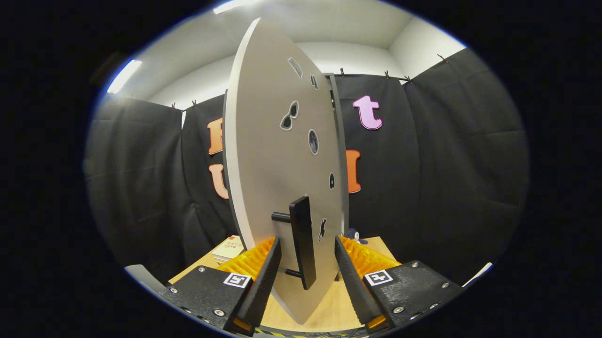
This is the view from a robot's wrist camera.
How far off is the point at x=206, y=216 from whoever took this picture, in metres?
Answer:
The camera is 0.972 metres from the point at x=206, y=216.
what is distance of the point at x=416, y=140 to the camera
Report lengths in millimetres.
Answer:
Around 875 millimetres.
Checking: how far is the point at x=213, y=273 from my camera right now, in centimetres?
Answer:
The depth is 6.3 centimetres.
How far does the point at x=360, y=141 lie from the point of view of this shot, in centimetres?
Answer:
Close to 95.3 centimetres.
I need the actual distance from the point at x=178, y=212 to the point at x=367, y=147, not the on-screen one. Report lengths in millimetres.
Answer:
It comes to 1470 millimetres.
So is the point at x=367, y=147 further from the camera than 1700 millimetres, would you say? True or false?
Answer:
false
